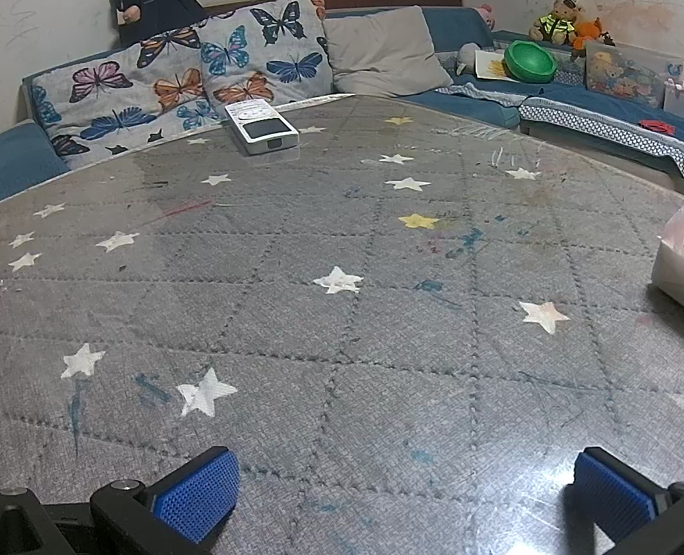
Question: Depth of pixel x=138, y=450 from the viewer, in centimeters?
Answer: Approx. 16.8 cm

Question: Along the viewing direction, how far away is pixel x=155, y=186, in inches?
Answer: Approx. 15.5 in

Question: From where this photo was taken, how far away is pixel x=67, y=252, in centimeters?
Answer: Approx. 31.0 cm

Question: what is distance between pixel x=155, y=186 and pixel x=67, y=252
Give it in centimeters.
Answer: Approx. 10.5 cm

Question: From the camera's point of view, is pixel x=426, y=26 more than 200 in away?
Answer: No

